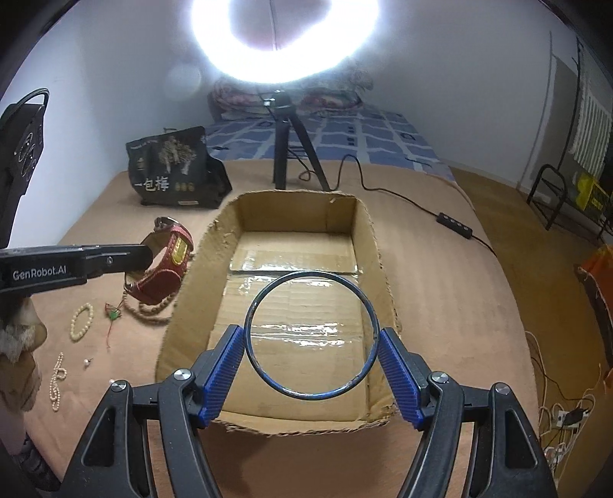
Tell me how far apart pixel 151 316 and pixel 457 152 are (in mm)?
1879

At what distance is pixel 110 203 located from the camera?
0.436 m

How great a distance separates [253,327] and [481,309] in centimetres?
27.9

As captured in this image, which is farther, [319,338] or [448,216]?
[448,216]

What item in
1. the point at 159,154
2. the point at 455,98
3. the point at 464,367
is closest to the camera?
the point at 464,367

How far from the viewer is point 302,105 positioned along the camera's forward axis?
905mm

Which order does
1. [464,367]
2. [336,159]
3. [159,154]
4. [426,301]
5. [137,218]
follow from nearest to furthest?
1. [464,367]
2. [426,301]
3. [159,154]
4. [137,218]
5. [336,159]

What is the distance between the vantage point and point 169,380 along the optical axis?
67mm

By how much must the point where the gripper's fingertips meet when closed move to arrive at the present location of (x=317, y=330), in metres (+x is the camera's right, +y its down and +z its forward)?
(0.008, 0.027, 0.097)

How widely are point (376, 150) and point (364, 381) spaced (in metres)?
0.640

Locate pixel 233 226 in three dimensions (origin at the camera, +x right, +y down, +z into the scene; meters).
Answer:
(-0.099, -0.052, 0.296)

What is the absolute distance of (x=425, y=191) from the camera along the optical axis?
43.5 cm

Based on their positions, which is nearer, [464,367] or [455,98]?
[464,367]

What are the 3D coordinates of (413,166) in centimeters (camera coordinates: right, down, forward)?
(28.2, -26.9, 54.8)

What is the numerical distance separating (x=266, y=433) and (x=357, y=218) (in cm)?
25.4

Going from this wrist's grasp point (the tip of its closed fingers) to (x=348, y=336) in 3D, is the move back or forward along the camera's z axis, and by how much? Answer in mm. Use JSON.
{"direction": "forward", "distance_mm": 92}

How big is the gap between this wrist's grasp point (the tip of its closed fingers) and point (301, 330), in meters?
0.101

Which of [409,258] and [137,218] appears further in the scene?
[137,218]

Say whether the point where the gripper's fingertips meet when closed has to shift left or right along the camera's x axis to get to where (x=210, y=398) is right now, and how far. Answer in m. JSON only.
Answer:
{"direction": "left", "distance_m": 0.036}

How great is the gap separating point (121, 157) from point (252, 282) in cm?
71.6

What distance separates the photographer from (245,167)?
50.5 cm

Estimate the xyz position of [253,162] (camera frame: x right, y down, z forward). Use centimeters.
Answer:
(-13.4, -25.2, 52.0)

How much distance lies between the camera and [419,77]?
98.6 centimetres

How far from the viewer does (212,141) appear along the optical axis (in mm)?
719

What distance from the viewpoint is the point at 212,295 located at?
233 millimetres

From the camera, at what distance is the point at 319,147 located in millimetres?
627

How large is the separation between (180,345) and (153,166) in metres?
0.378
